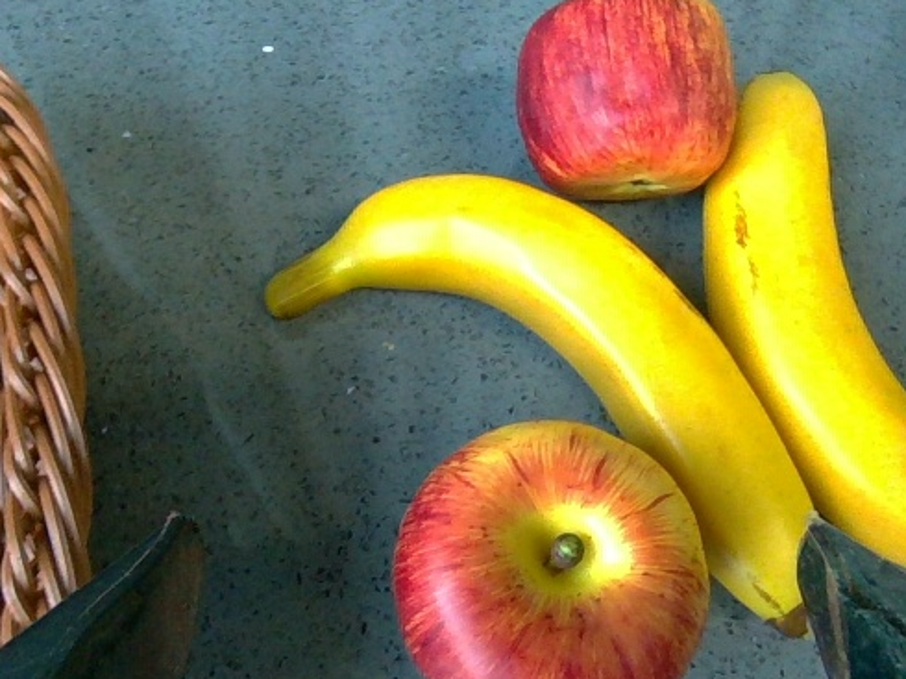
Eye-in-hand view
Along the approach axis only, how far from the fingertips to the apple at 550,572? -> 3.9 cm.
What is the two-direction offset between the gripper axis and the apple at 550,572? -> Right by 1.7 cm; down by 4.3 cm.
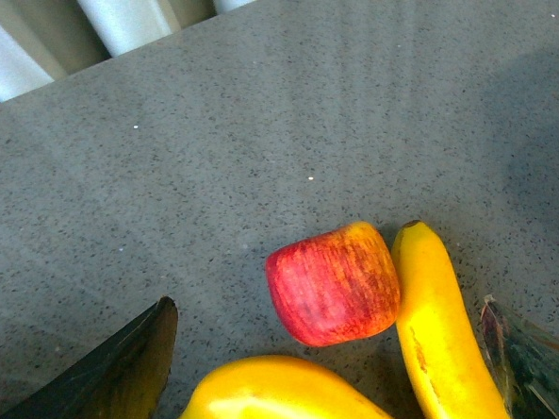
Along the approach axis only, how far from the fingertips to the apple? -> 6.7 cm.
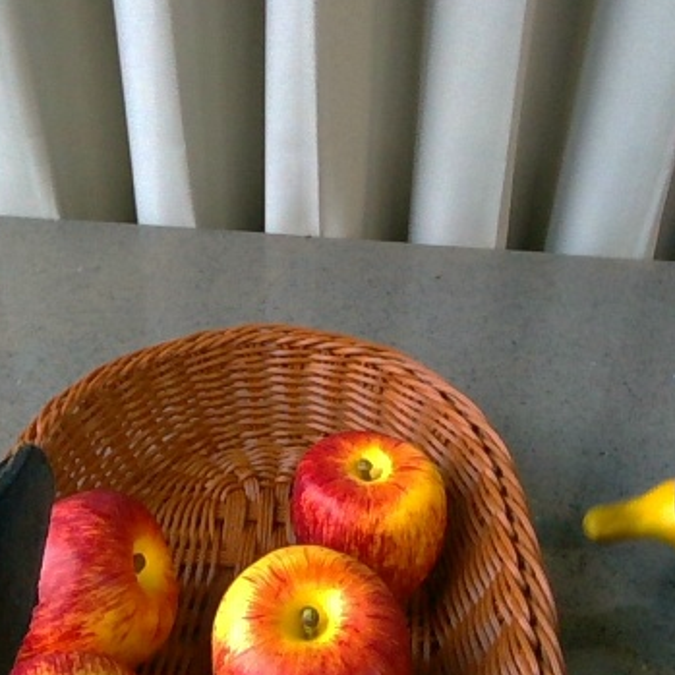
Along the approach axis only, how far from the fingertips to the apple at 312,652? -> 9.1 cm.
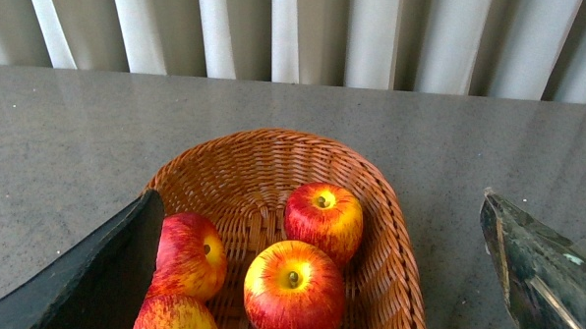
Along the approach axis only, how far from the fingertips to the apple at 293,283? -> 10.1 cm.
